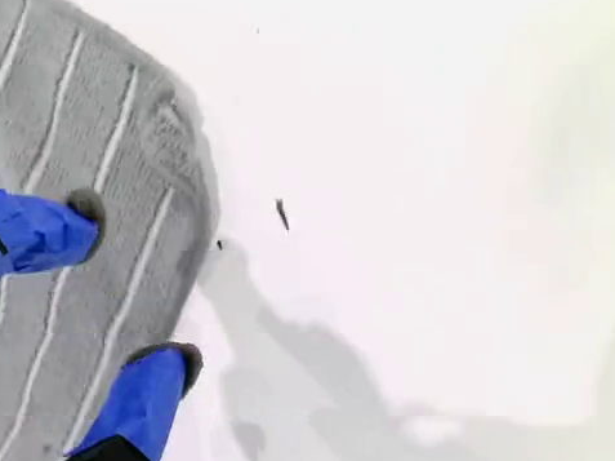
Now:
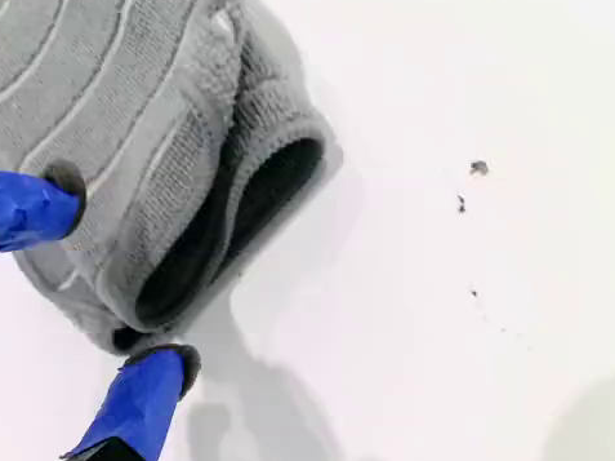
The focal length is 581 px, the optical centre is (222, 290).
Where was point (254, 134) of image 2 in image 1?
moved
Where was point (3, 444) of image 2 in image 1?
out of view
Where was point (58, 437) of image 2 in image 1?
out of view
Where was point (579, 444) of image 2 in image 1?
out of view
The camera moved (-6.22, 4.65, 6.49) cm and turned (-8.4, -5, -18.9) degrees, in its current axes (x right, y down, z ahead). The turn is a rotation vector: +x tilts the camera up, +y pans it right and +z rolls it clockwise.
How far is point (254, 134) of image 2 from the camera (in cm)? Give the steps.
Same point in image 1: it moved, so can't triangulate
Estimated depth ≈ 14.0 cm
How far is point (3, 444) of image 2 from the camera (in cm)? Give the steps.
Same point in image 1: out of view, so can't triangulate
Estimated depth ≈ 24.0 cm
